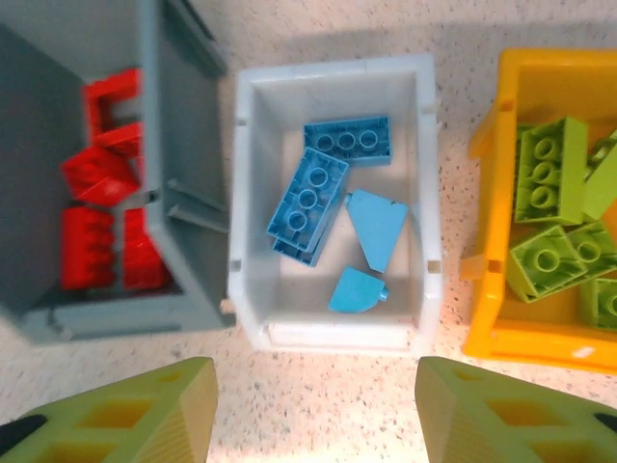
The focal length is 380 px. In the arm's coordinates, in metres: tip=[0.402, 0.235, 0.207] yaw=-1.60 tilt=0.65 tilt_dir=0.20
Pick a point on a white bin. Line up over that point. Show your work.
White bin: pixel (333, 333)
Spot straight below the gripper: (355, 330)
Error right in the image ≈ -0.014 m
Error up in the image ≈ -0.002 m
Image right, in the arm's axes = (cos(yaw), sin(yaw)) = (cos(-1.60), sin(-1.60)) = (-0.029, -1.000)
Image up, in the arm's axes = (-sin(yaw), cos(yaw)) = (1.000, -0.029)
Move = error right × image right + error up × image up = -0.014 × (-0.029, -1.000) + (-0.002) × (1.000, -0.029) = (-0.002, 0.014) m
Goal = tip + move = (0.402, 0.235) + (-0.002, 0.014) = (0.400, 0.249) m
Length of the move = √((-0.002)² + 0.014²) = 0.014 m
Lined up before the move (within 0.02 m)? 0.014 < 0.02, so yes
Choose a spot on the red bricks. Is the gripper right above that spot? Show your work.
Red bricks: pixel (97, 232)
Spot straight below the gripper: (355, 330)
Error right in the image ≈ -0.206 m
Error up in the image ≈ 0.074 m
Image right, in the arm's axes = (cos(yaw), sin(yaw)) = (cos(-1.60), sin(-1.60)) = (-0.029, -1.000)
Image up, in the arm's axes = (-sin(yaw), cos(yaw)) = (1.000, -0.029)
Move = error right × image right + error up × image up = -0.206 × (-0.029, -1.000) + 0.074 × (1.000, -0.029) = (0.080, 0.204) m
Goal = tip + move = (0.402, 0.235) + (0.080, 0.204) = (0.482, 0.439) m
Length of the move = √(0.080² + 0.204²) = 0.219 m
Lined up (within 0.02 m)? 0.219 ≥ 0.02, so no
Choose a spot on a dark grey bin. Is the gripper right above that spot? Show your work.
Dark grey bin: pixel (178, 193)
Spot straight below the gripper: (355, 330)
Error right in the image ≈ -0.094 m
Error up in the image ≈ 0.079 m
Image right, in the arm's axes = (cos(yaw), sin(yaw)) = (cos(-1.60), sin(-1.60)) = (-0.029, -1.000)
Image up, in the arm's axes = (-sin(yaw), cos(yaw)) = (1.000, -0.029)
Move = error right × image right + error up × image up = -0.094 × (-0.029, -1.000) + 0.079 × (1.000, -0.029) = (0.082, 0.092) m
Goal = tip + move = (0.402, 0.235) + (0.082, 0.092) = (0.484, 0.327) m
Length of the move = √(0.082² + 0.092²) = 0.123 m
Lined up (within 0.02 m)? 0.123 ≥ 0.02, so no
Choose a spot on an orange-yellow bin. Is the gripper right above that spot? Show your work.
Orange-yellow bin: pixel (492, 290)
Spot straight below the gripper: (355, 330)
Error right in the image ≈ 0.073 m
Error up in the image ≈ 0.022 m
Image right, in the arm's axes = (cos(yaw), sin(yaw)) = (cos(-1.60), sin(-1.60)) = (-0.029, -1.000)
Image up, in the arm's axes = (-sin(yaw), cos(yaw)) = (1.000, -0.029)
Move = error right × image right + error up × image up = 0.073 × (-0.029, -1.000) + 0.022 × (1.000, -0.029) = (0.020, -0.074) m
Goal = tip + move = (0.402, 0.235) + (0.020, -0.074) = (0.422, 0.161) m
Length of the move = √(0.020² + (-0.074)²) = 0.077 m
Lined up (within 0.02 m)? 0.077 ≥ 0.02, so no
